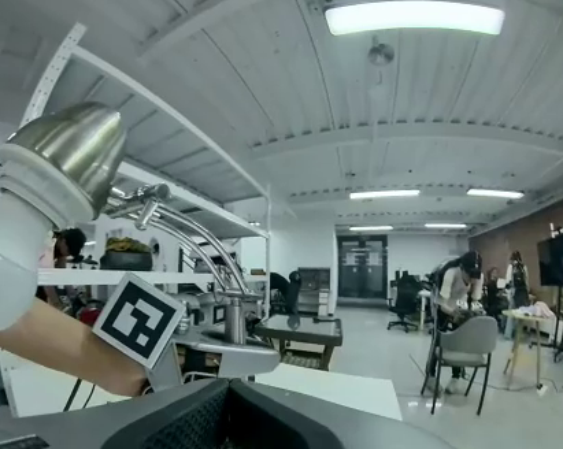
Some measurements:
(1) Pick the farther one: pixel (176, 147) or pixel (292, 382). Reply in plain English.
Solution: Pixel (176, 147) lies farther out.
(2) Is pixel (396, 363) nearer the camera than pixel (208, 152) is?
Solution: no
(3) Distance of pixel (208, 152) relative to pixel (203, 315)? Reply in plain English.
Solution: ~114 centimeters
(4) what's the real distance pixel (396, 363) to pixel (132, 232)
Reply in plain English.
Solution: Around 559 centimeters.
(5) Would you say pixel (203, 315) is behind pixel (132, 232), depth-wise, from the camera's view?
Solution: no
